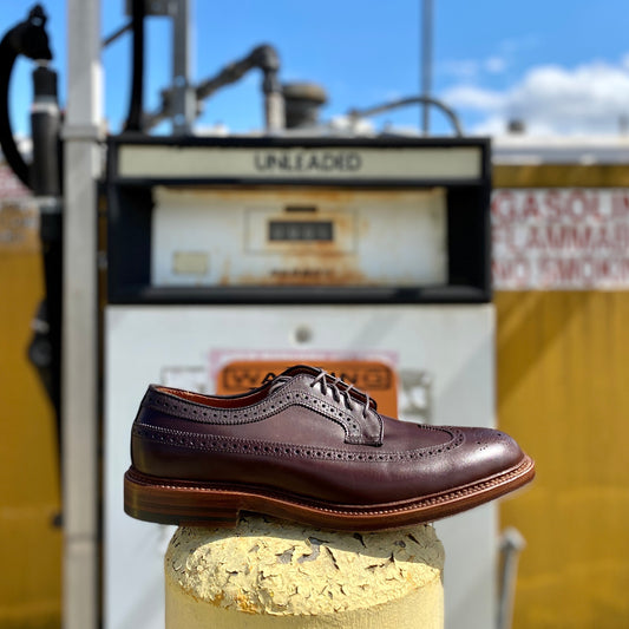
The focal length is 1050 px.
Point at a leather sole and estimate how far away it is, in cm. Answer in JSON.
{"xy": [297, 506], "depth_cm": 77.4}
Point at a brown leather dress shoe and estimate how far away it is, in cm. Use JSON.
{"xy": [308, 458], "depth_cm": 77.9}
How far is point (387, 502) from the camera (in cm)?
77.7
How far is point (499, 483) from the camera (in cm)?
80.3
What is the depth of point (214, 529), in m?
0.79
